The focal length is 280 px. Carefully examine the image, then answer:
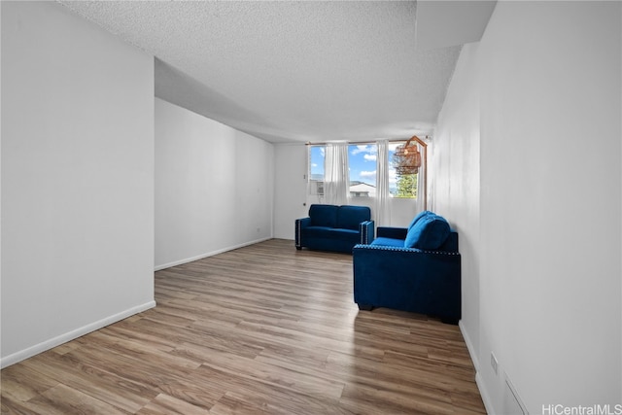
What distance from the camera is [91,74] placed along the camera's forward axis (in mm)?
2275

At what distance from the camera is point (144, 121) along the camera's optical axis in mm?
2697

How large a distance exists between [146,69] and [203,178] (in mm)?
2608

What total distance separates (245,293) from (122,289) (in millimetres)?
1241

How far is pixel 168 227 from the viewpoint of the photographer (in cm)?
446

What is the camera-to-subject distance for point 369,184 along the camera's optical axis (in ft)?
22.4

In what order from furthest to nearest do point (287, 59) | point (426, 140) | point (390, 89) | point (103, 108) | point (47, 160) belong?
point (426, 140) > point (390, 89) > point (287, 59) > point (103, 108) > point (47, 160)

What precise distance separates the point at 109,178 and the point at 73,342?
4.35 ft

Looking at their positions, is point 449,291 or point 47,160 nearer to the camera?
point 47,160

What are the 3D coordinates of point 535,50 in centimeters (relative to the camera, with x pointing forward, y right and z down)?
(96, 78, -55)

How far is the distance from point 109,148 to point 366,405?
2.75m

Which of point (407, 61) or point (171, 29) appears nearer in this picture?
point (171, 29)

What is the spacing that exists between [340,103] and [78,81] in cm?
305

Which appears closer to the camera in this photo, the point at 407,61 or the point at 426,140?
the point at 407,61

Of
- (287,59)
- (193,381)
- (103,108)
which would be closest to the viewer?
(193,381)

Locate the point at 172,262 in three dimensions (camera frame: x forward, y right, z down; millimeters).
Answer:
(4520, -2263, 905)

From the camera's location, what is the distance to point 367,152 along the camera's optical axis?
685 cm

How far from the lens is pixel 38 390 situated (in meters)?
1.61

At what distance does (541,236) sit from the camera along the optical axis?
925 millimetres

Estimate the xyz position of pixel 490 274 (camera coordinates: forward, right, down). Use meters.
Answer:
(1.49, 0.97, 0.36)

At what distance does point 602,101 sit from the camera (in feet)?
2.18

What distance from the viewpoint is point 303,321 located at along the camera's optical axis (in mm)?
2582

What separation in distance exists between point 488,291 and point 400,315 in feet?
4.39
